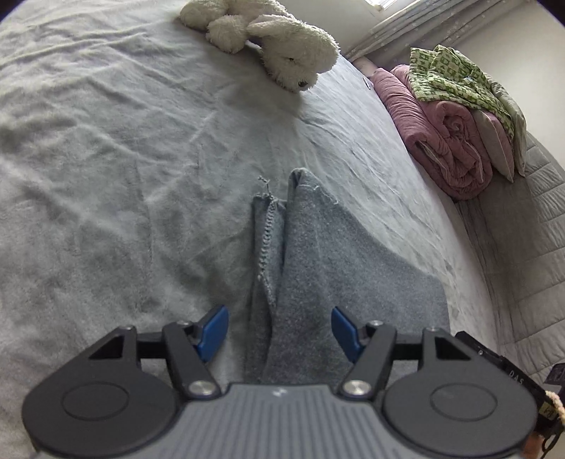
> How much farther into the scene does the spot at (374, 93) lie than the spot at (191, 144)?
roughly 81.4 cm
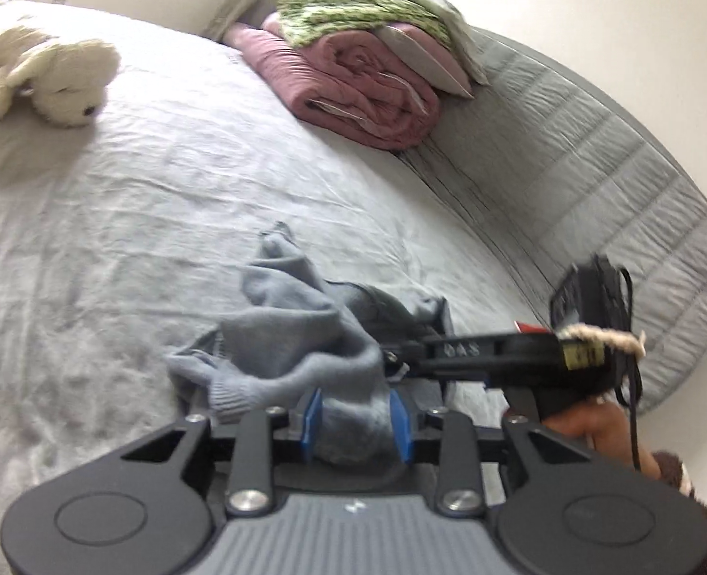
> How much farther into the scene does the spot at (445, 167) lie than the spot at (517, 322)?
roughly 37.0 cm
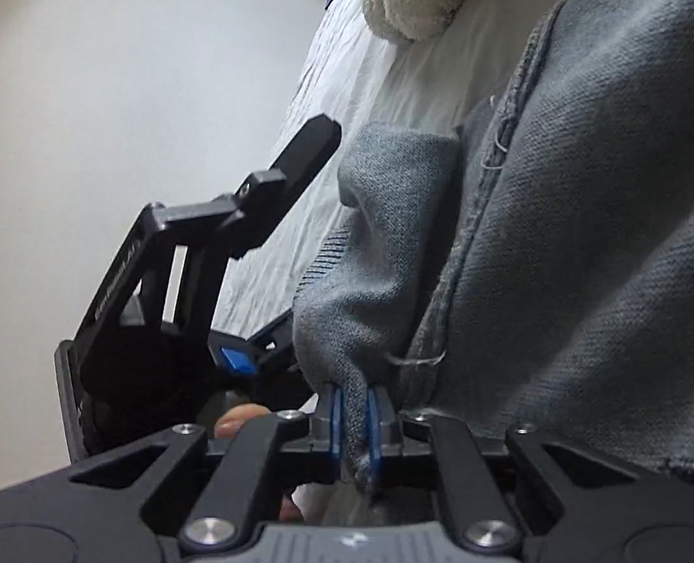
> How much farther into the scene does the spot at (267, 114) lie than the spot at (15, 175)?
roughly 36.3 cm
